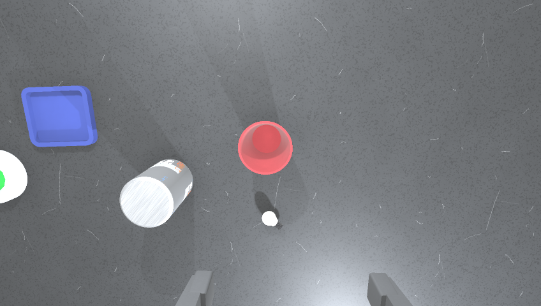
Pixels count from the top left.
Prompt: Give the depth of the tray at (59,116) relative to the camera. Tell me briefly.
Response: 49.2 centimeters, roughly.

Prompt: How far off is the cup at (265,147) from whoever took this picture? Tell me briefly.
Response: Maybe 49.8 centimeters.

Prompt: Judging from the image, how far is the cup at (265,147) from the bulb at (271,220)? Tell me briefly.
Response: 12.3 centimeters

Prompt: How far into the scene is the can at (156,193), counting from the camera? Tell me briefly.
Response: The can at (156,193) sits about 40.5 centimeters away.

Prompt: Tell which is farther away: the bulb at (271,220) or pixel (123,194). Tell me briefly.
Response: The bulb at (271,220) is deeper.

